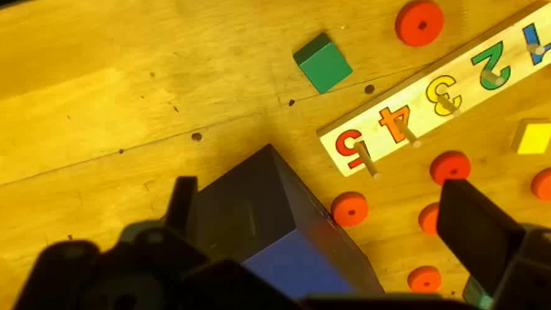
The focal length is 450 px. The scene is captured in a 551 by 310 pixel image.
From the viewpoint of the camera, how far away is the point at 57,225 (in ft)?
1.42

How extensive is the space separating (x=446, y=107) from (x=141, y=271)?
344mm

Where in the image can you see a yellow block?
(536, 138)

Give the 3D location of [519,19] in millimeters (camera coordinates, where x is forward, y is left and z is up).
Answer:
(384, -197, 111)

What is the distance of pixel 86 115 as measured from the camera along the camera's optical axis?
0.38 m

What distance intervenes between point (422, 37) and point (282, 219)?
188mm

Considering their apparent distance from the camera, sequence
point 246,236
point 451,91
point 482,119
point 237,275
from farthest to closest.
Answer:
point 482,119 > point 451,91 > point 246,236 > point 237,275

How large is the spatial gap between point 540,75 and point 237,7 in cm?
27.9

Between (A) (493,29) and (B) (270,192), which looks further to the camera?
(A) (493,29)

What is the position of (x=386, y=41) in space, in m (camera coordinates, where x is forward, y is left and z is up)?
(0.384, -0.092, 0.095)

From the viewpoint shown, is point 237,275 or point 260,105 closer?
point 237,275

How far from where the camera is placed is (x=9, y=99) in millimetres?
359

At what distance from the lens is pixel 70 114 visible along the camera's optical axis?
1.227 ft

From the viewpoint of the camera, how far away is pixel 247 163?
420 millimetres

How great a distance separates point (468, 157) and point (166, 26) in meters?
0.31

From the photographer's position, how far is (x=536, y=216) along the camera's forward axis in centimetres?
51.9

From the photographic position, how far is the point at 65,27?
33.5 centimetres

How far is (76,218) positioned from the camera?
1.416ft
